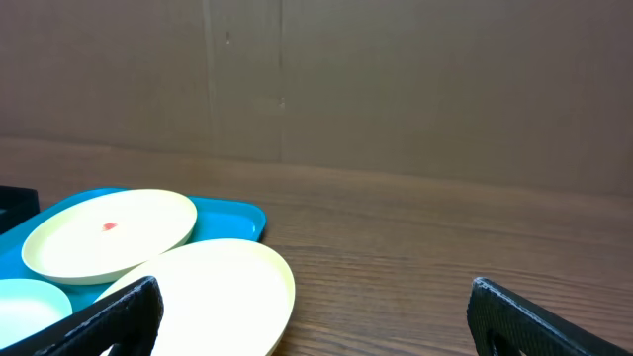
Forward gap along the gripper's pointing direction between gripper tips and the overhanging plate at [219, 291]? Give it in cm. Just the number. 17.7
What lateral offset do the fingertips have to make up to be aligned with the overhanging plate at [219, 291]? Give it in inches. 3.9 to the left
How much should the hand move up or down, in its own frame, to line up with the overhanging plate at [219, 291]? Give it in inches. 6.7 down
